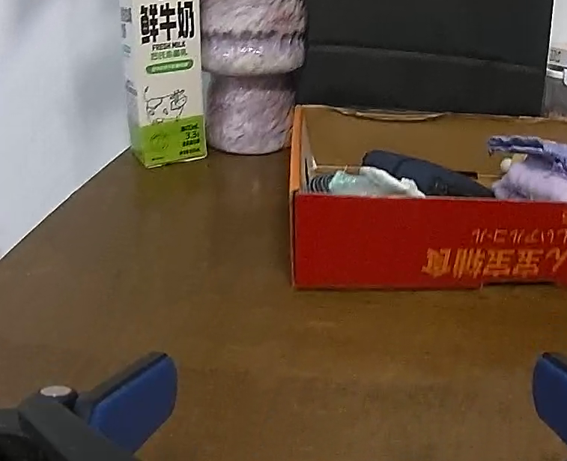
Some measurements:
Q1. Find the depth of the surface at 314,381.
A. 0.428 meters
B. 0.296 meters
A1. B

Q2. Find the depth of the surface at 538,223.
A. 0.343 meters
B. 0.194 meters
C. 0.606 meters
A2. A

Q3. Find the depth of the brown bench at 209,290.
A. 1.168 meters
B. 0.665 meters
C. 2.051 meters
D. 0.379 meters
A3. D

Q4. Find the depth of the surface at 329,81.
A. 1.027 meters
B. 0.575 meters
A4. B

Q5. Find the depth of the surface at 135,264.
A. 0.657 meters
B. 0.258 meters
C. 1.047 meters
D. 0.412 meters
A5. D

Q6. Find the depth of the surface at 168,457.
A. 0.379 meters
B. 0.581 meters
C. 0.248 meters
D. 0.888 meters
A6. C

